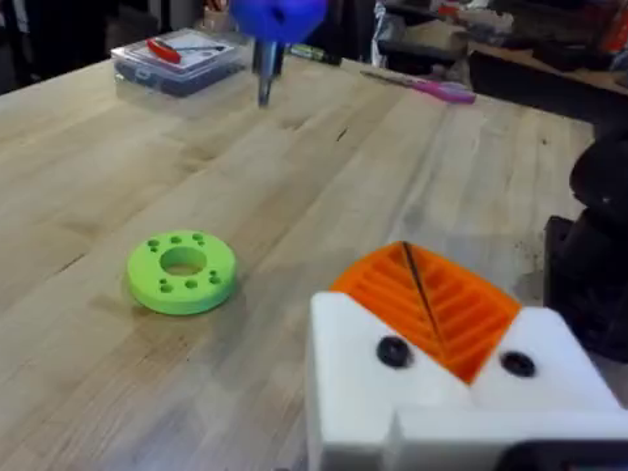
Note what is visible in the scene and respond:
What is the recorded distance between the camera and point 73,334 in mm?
337

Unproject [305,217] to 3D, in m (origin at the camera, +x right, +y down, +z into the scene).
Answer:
(-0.009, -0.019, 0.501)

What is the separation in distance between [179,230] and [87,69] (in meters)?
0.437

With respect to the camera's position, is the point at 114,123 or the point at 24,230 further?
the point at 114,123

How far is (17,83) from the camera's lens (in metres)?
2.603

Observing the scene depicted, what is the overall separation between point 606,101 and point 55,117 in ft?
6.089

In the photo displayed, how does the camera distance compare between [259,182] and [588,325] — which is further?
[259,182]

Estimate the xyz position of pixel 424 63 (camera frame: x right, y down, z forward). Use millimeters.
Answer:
(329, -515, 1453)

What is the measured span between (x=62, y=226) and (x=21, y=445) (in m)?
0.214

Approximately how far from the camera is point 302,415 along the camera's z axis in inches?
12.45

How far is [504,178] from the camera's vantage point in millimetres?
642

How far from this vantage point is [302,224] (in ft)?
1.611

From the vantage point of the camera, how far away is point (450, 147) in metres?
0.698

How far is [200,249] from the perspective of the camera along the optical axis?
15.93 inches

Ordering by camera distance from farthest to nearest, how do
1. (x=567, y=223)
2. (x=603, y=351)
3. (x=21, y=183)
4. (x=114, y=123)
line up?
(x=114, y=123) → (x=567, y=223) → (x=21, y=183) → (x=603, y=351)

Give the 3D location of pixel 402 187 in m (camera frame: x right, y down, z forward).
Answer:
(0.106, -0.058, 0.583)

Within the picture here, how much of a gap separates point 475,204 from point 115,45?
8.076ft

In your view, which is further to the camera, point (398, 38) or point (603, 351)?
point (398, 38)

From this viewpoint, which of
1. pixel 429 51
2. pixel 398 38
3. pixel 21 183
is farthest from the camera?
pixel 398 38

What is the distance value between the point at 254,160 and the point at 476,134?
1.217ft

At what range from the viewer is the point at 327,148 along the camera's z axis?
2.089ft

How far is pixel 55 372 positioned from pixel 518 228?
18.81 inches

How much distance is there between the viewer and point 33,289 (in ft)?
1.193
